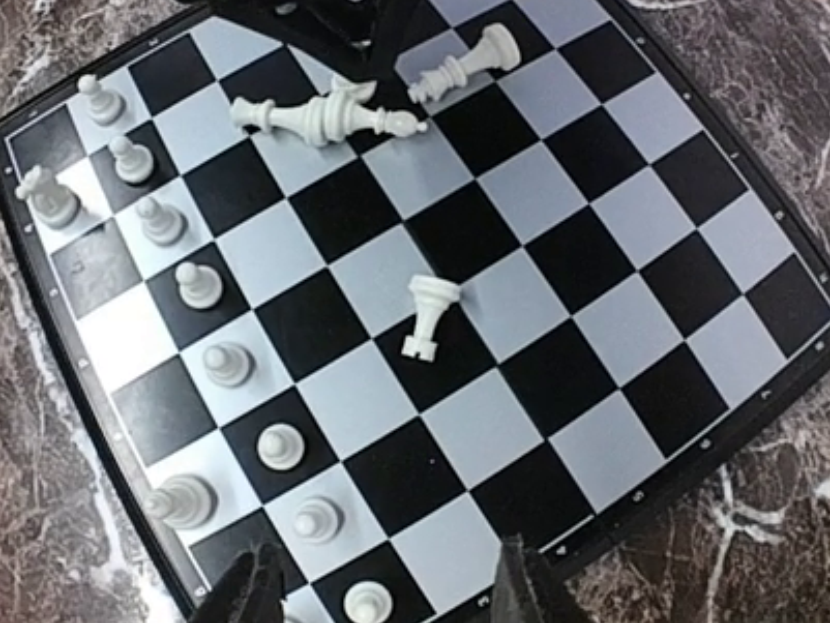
> What distance along the pointing axis separates the jaws from the board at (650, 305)? Roughly is fine. Reply in plain English.
That'd be 15 cm.
> The board: left or right of the hand? Reply in plain English.
Hmm, right.
